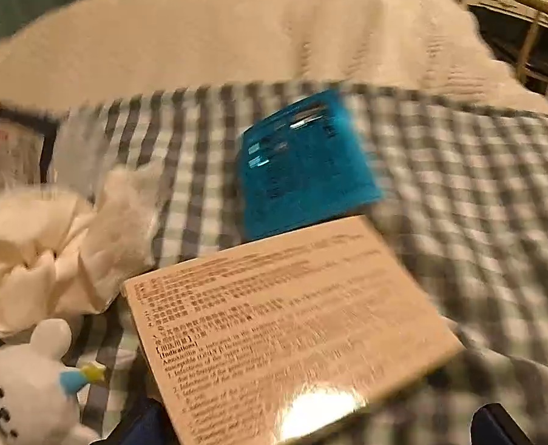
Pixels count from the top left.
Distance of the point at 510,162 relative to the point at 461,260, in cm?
10.0 centimetres.
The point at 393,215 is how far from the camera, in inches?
6.6 inches.
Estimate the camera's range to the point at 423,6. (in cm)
38.8 centimetres.
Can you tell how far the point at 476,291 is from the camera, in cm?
14.4 centimetres.
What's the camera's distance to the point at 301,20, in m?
0.348 metres.
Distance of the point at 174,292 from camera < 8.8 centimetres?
No.
